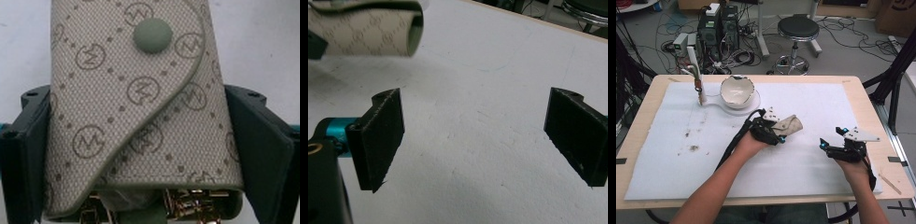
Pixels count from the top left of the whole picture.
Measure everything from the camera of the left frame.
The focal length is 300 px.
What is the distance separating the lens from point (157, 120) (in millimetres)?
68

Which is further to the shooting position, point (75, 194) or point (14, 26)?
point (14, 26)

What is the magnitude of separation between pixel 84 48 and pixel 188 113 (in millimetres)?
29

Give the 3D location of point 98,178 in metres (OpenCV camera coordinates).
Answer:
(-0.011, 0.014, 0.061)

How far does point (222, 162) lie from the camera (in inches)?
2.69

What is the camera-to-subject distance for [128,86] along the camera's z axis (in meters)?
0.066

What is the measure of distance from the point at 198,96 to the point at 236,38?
0.427ft

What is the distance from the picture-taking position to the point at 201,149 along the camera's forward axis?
0.068 meters

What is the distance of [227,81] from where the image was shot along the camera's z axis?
6.80 inches

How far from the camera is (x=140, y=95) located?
0.215 feet

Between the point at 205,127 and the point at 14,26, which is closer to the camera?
the point at 205,127

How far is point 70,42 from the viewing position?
7.2 centimetres

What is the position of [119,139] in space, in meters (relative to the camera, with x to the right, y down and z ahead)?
(-0.006, 0.006, 0.063)

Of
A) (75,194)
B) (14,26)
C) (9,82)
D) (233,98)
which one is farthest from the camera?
(14,26)

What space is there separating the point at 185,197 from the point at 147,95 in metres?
0.024

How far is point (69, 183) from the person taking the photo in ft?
0.205

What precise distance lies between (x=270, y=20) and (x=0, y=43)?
16.8 cm
